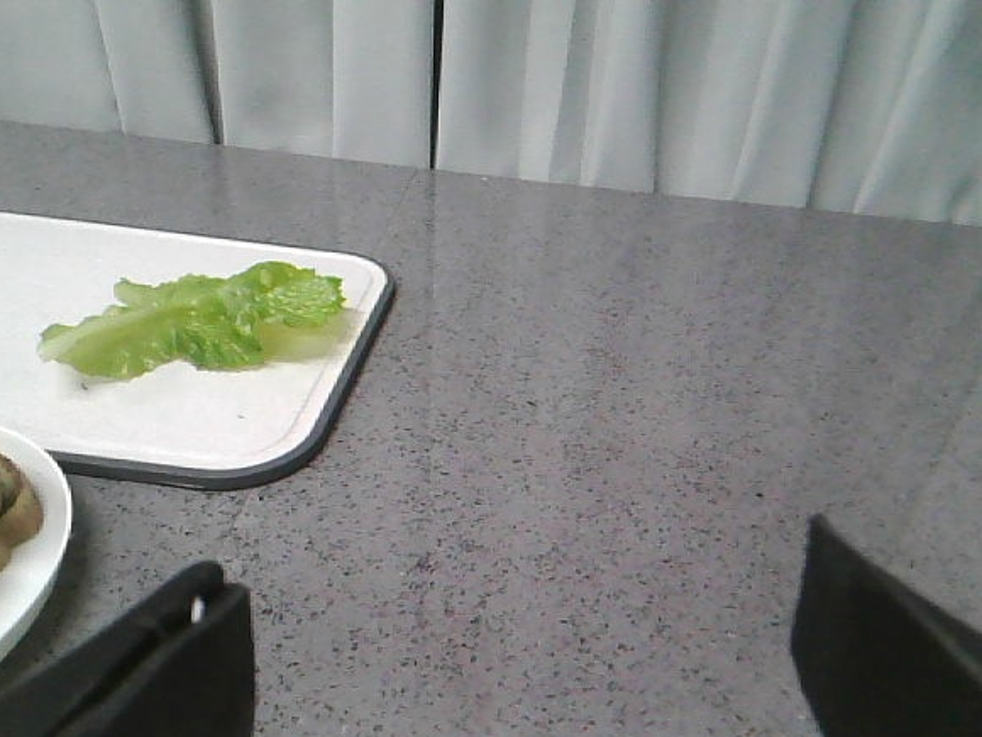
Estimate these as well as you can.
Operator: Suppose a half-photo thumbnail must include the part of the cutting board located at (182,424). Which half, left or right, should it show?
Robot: Left
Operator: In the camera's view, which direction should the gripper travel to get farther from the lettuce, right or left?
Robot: Right
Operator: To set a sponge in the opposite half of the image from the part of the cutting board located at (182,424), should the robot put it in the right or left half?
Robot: Right
